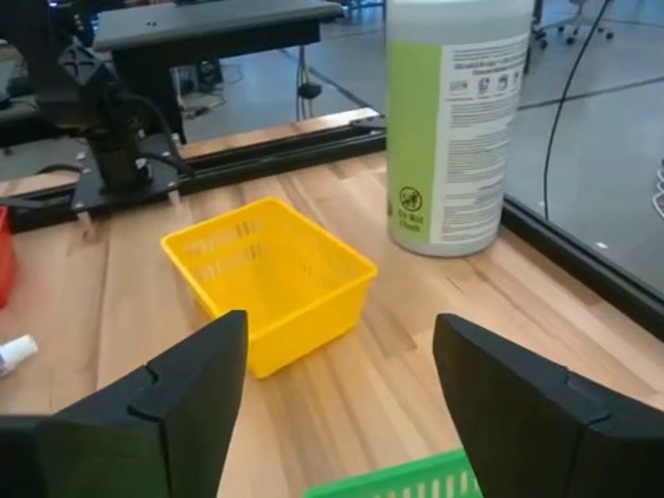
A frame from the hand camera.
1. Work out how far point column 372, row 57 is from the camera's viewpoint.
roughly 420.6 cm
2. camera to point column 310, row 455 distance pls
roughly 26.5 cm
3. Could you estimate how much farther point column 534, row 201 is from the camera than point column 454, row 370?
roughly 199.6 cm
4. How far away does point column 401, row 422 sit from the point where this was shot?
roughly 28.1 cm
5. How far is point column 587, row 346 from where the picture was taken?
roughly 32.2 cm
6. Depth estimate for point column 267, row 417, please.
roughly 28.9 cm
